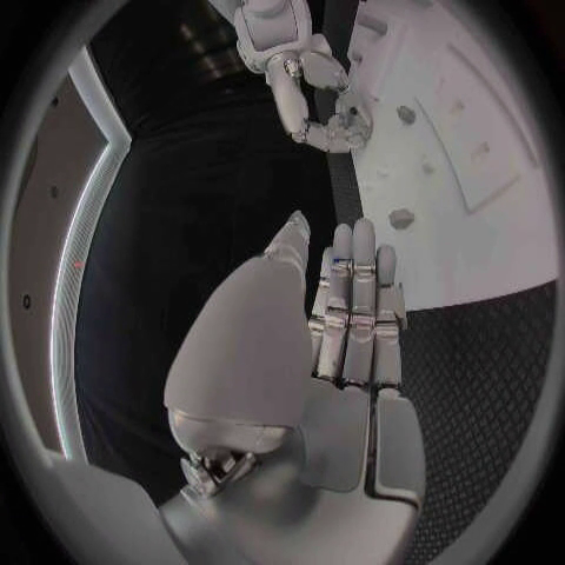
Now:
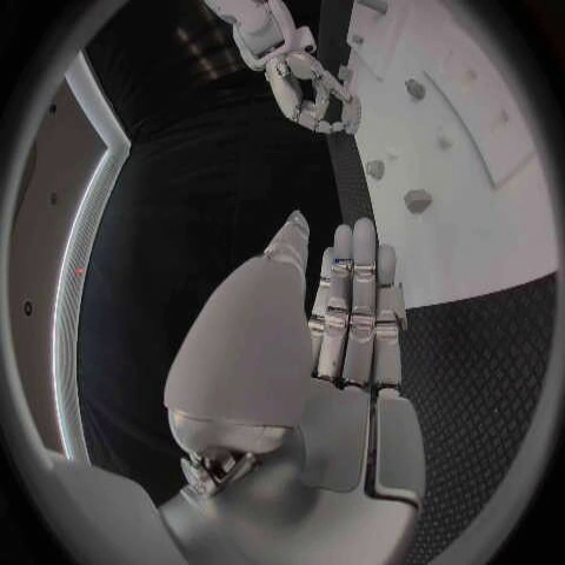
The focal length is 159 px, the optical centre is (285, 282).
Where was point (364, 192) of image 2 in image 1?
[357, 203]
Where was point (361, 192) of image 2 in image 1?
[355, 203]
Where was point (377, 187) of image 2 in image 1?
[368, 201]
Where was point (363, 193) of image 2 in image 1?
[356, 204]
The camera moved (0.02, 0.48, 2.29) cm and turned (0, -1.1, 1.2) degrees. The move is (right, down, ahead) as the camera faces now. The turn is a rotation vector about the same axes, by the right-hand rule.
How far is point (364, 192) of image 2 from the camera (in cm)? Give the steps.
Match in image 1: (357, 203)
Lens distortion: too large to triangulate
Estimated depth ≈ 24.4 cm
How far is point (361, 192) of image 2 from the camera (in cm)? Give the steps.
Match in image 1: (355, 203)
Lens distortion: too large to triangulate
Estimated depth ≈ 25.4 cm
